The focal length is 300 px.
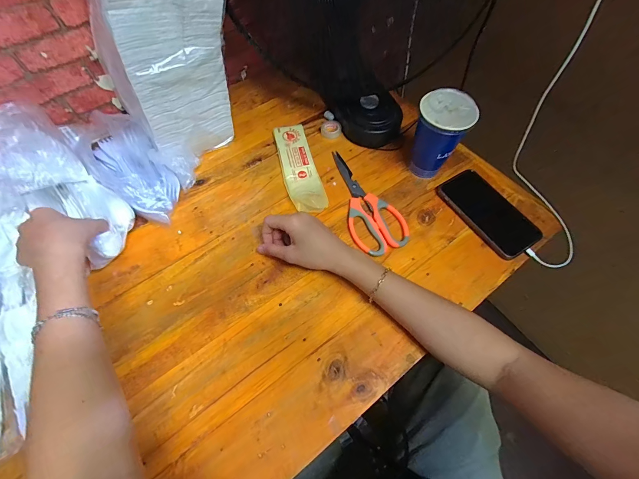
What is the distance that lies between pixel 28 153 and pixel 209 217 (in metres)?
0.23

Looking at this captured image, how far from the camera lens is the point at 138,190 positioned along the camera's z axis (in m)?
0.44

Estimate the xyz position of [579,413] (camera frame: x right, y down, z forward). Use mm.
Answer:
(213, 143, 243)

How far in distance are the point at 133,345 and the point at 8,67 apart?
0.41 metres

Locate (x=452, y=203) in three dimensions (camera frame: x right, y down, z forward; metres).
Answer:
(0.208, -0.057, 0.469)

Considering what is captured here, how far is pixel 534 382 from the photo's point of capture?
0.931ft

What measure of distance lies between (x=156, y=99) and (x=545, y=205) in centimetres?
59.7

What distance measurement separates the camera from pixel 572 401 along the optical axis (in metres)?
0.25

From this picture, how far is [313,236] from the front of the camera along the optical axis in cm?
38.7

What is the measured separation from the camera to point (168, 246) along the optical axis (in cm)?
44.0

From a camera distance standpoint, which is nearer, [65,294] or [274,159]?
[65,294]

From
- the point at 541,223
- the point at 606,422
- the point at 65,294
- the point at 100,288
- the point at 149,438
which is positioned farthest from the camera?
the point at 541,223

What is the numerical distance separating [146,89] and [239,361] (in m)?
0.37

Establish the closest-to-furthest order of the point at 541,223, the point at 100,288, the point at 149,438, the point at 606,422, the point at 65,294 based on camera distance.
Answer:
the point at 606,422
the point at 65,294
the point at 149,438
the point at 100,288
the point at 541,223

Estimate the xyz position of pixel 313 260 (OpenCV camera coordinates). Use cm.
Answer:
(-0.7, 2.8, 38.7)

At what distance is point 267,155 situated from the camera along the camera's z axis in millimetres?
525

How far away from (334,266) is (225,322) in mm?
158

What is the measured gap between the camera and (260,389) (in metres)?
0.35

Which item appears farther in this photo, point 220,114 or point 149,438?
point 220,114

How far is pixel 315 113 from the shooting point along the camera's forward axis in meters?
0.57

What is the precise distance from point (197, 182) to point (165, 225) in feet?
0.30

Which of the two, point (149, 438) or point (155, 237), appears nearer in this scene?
point (149, 438)

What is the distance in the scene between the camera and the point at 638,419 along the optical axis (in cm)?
21.7
